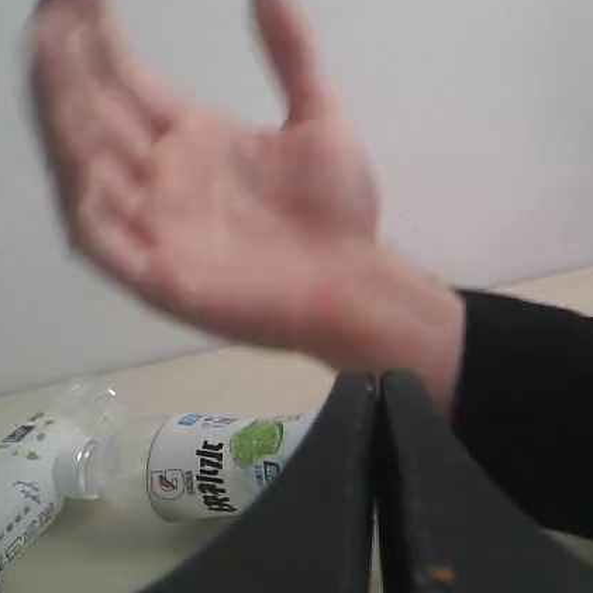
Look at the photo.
To bring the jaws onto the bottle seen at 4,502 vertically in the wrist view, the gripper should travel 21.4 centimeters down.
For the fingertips to be even with the bottle seen at 4,502, the arm must advance 22.3 centimeters.
The left/right displacement of the bottle seen at 4,502 relative to the tool tip is 21.0 centimeters to the left.
